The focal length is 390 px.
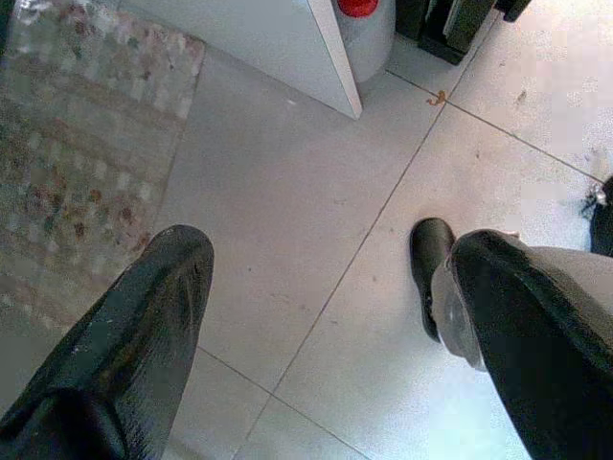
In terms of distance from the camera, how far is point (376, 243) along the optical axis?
2.120 ft

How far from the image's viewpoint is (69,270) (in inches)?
29.69

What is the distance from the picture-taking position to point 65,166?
73.7cm

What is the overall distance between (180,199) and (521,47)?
612 mm

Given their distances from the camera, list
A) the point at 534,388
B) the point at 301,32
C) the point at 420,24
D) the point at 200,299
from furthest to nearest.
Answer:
the point at 420,24 > the point at 301,32 > the point at 200,299 > the point at 534,388

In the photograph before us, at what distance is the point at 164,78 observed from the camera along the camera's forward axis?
0.677m

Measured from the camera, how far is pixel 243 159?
68.0 centimetres

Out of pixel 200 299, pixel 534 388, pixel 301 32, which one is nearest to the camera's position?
pixel 534 388

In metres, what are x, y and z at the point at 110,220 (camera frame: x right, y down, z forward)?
(-0.374, -0.017, 0.726)

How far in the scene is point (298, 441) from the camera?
0.707 m

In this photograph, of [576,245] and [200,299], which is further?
[576,245]

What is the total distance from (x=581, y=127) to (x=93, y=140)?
2.685ft

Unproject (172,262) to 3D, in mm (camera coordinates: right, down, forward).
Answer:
(-28, 7, 79)

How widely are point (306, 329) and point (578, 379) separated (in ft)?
2.103

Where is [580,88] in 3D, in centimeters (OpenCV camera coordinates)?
(39.5, -20.7, 56.9)

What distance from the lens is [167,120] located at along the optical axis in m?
0.682

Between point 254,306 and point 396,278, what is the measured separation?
25.4 centimetres

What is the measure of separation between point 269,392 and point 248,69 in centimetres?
57.1

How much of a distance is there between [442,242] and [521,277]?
55.5cm

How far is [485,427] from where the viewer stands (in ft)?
2.100

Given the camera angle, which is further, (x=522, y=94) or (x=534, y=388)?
(x=522, y=94)

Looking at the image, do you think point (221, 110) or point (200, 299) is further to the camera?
point (221, 110)

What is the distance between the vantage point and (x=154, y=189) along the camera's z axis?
70.2 centimetres
